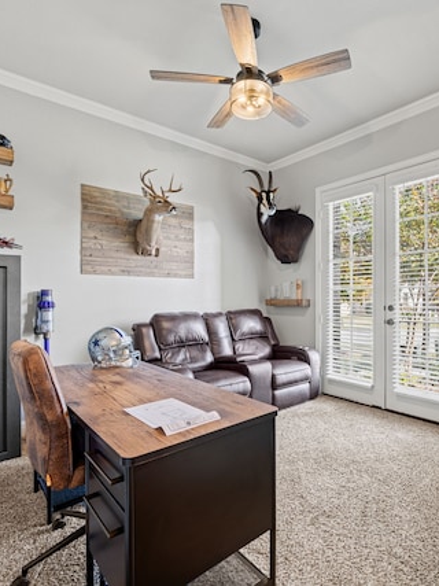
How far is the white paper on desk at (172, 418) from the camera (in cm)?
142.0
